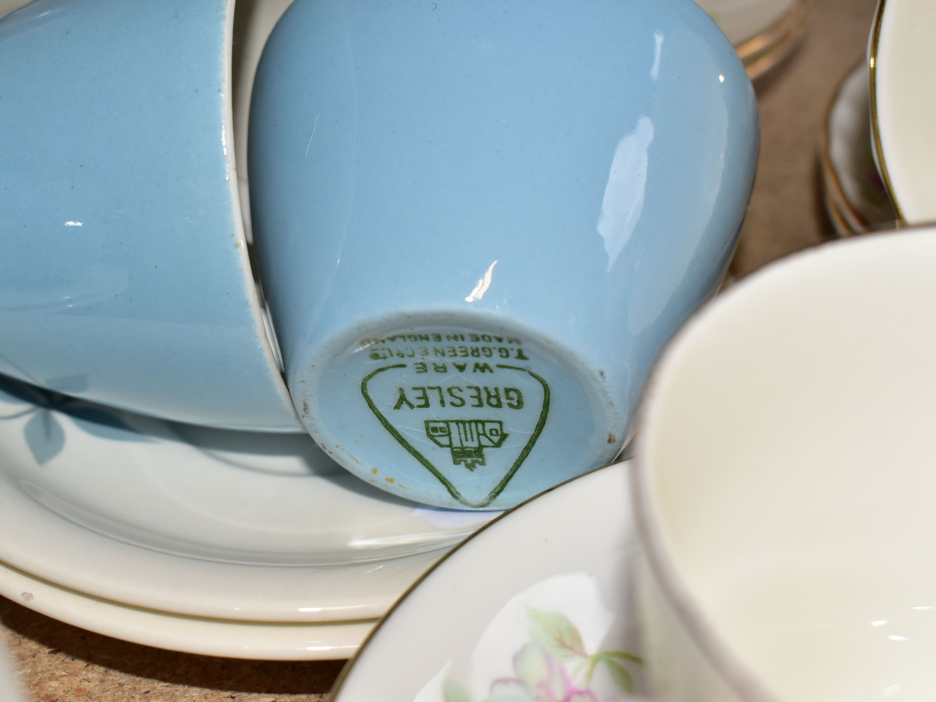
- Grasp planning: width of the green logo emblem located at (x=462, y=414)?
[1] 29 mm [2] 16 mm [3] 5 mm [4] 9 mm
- 1
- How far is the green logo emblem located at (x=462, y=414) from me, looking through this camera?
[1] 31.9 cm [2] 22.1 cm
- 2
